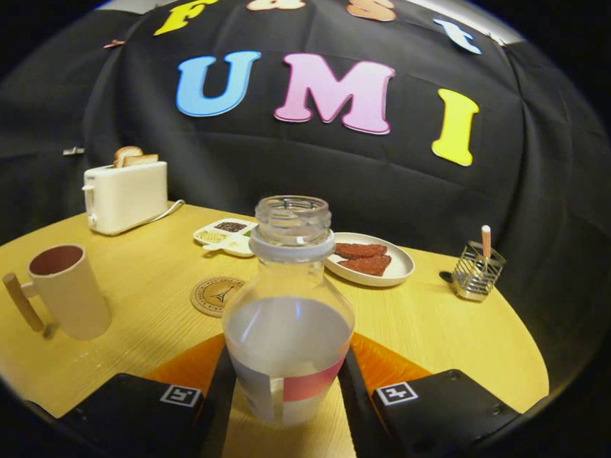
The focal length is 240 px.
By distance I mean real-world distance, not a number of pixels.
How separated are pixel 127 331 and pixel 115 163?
0.482 m

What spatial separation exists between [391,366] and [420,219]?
0.697 meters

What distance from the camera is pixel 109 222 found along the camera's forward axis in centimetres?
39.3

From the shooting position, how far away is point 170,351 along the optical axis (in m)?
0.184

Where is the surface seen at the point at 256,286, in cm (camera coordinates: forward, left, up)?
(9.6, 2.1, -2.8)

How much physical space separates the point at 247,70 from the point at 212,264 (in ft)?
2.302

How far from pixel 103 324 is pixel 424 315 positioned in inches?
17.19

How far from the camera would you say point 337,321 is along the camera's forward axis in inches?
3.69

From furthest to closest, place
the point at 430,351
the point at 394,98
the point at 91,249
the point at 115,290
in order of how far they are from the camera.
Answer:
the point at 394,98
the point at 91,249
the point at 115,290
the point at 430,351

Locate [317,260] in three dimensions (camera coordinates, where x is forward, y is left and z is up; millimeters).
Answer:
(89, -4, -14)

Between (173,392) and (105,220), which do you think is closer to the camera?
(173,392)

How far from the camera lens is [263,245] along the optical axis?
86 mm

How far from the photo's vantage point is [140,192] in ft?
1.510

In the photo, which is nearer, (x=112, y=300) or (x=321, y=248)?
(x=321, y=248)

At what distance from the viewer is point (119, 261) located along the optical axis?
337 millimetres

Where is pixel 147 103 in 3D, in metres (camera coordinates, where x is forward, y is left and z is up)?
(0.641, 0.604, 0.583)

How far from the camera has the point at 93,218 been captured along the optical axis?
0.380 metres

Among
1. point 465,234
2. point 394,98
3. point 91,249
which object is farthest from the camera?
point 465,234

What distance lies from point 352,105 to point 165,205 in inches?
24.87

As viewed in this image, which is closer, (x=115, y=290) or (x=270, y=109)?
(x=115, y=290)

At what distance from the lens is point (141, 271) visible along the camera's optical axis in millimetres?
320

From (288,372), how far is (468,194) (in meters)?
0.820

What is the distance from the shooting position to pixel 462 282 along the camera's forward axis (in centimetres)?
36.9
